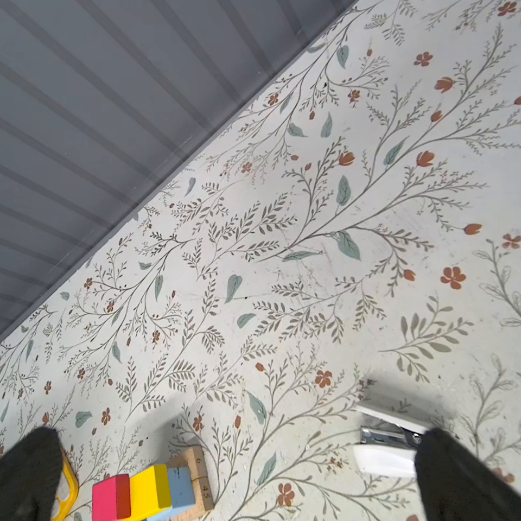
<question>sideways + vertical offset from gripper axis to the yellow cube near (151, 489)
Report lengths in centimetres.</question>
<answer>6.9 cm left, 21.6 cm down.</answer>
<question>How far forward until the jaws are level with the yellow cube near (151, 489), in centimetres?</question>
<answer>11.8 cm.</answer>
<question>Up or down, and how much, to bring the fingers in line with the pink cube near (111, 492) in the wrist camera picture, in centimetres?</question>
<answer>22.1 cm down.</answer>
<question>How far left/right must the TCP travel to sit in line with the pink cube near (111, 492), in centimetres?</question>
<answer>10.2 cm left.</answer>
